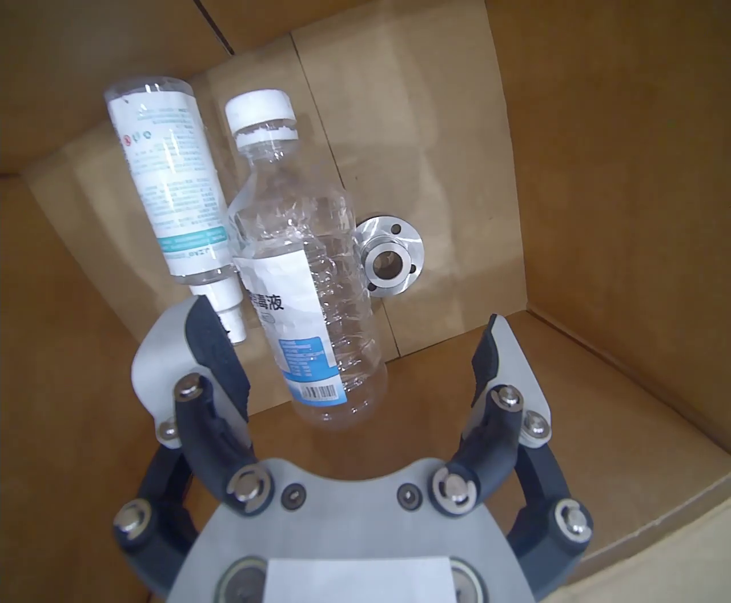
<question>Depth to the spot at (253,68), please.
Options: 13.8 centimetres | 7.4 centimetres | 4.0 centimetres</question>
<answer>13.8 centimetres</answer>
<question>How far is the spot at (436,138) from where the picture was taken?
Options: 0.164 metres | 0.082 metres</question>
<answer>0.164 metres</answer>
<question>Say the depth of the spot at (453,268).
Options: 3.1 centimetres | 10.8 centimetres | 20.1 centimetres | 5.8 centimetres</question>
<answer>20.1 centimetres</answer>
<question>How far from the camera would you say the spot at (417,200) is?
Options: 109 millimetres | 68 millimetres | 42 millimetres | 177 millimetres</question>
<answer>177 millimetres</answer>
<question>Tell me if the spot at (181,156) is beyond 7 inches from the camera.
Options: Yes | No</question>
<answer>No</answer>
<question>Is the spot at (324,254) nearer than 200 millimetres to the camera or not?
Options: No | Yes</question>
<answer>Yes</answer>
